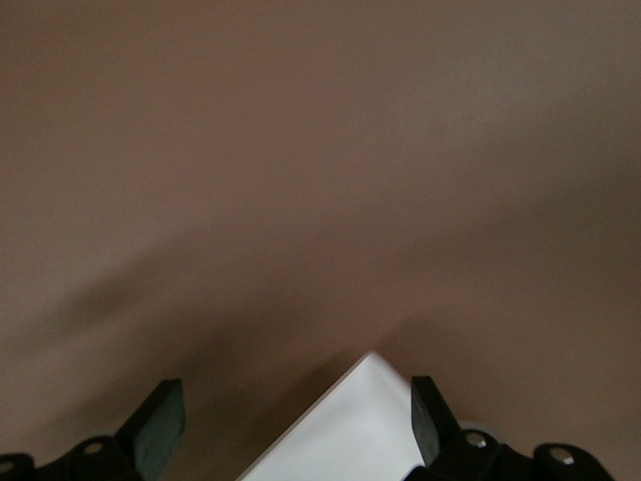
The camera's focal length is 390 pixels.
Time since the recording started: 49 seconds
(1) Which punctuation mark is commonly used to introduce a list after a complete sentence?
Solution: A colon
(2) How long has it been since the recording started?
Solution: It has been 49 seconds.
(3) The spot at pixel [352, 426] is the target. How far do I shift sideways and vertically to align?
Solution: Right 3.5 cm, down 10.4 cm
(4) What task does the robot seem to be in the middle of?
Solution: Reaching toward or handling a white object
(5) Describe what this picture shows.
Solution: Two dark gripper fingers are at the bottom of the view, with the corner of a plain white object between them, against a dim brown surface with soft shadows.
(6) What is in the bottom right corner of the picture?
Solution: It is a black gripper finger with shiny screws.
